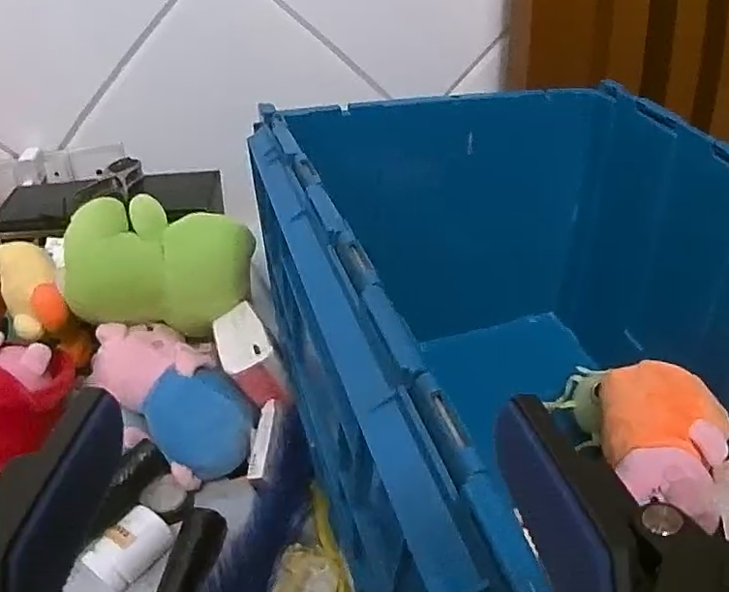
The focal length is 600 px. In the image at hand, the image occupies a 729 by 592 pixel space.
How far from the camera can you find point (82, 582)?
413 mm

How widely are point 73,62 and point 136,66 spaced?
0.313 feet

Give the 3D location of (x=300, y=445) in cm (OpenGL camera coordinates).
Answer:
(-5.5, -13.5, -52.1)

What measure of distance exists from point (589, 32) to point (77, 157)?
795mm

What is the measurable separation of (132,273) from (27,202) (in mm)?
229

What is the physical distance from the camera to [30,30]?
689mm

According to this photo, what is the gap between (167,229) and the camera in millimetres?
563

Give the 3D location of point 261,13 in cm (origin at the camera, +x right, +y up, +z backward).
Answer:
(-14.0, 39.9, -76.6)

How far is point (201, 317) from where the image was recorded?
573 mm

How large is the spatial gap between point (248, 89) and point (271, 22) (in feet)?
0.349

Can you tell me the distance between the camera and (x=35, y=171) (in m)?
0.767

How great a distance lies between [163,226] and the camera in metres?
0.563

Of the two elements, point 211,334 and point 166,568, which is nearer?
point 166,568

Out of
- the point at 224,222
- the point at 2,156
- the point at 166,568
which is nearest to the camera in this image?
the point at 166,568

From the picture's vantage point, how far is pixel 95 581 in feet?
1.367

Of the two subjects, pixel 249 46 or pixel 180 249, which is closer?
pixel 180 249

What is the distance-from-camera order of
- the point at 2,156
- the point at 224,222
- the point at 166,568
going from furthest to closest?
the point at 2,156 → the point at 224,222 → the point at 166,568

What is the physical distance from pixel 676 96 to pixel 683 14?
0.447 ft

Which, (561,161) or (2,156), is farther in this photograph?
(2,156)

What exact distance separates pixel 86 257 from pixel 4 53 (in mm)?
428

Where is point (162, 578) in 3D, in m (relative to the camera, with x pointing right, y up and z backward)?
(-0.157, -0.234, -0.425)

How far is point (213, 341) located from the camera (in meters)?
0.578

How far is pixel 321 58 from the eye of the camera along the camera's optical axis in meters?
0.826
